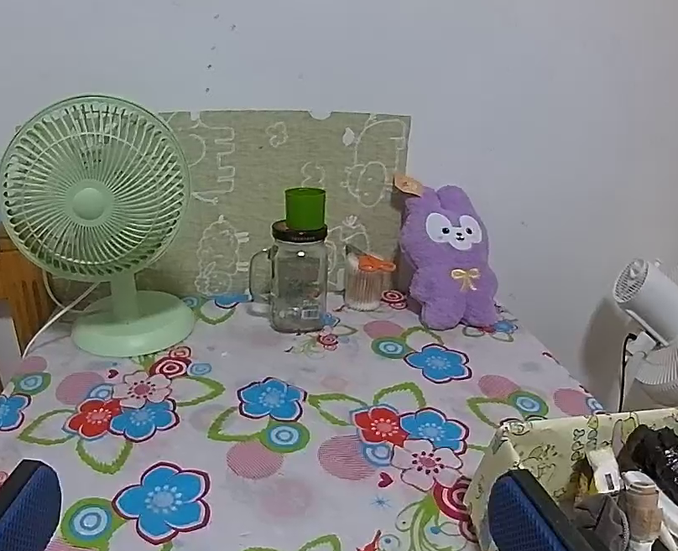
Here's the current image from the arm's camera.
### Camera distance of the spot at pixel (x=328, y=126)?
About 0.747m.

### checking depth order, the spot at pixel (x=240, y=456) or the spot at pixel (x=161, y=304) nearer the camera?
The spot at pixel (x=240, y=456).

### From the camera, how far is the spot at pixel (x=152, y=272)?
About 0.766m.

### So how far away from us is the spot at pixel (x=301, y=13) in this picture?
About 0.676m.

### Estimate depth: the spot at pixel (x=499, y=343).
About 0.697m.

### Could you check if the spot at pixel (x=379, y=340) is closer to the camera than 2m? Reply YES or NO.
YES.

